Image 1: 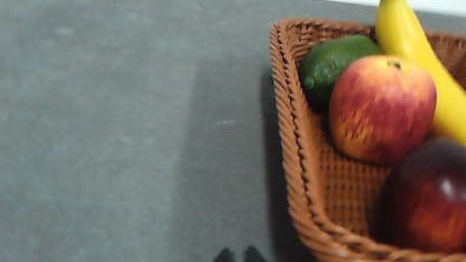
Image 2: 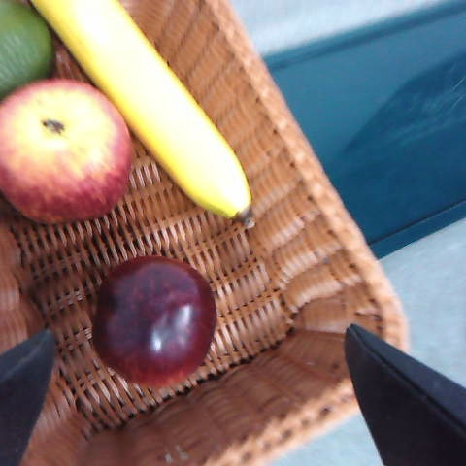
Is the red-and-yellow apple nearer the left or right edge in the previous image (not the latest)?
Right.
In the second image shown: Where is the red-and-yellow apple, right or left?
Left.
